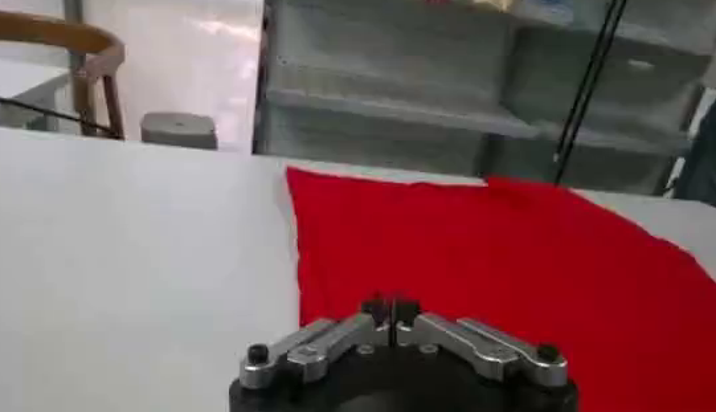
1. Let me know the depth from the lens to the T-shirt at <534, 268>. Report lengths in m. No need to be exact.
0.46 m
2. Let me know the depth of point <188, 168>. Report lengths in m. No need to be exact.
0.54 m
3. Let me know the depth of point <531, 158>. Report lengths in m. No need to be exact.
1.82 m
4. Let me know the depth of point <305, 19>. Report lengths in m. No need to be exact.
1.52 m
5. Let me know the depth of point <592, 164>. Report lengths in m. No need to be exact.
1.90 m
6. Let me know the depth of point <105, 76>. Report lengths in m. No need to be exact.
1.33 m
